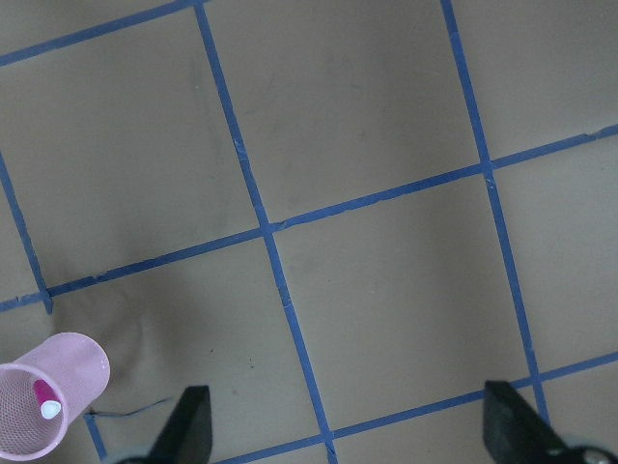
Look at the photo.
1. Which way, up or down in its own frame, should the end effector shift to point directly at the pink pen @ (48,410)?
down
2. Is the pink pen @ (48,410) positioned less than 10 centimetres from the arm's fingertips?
no
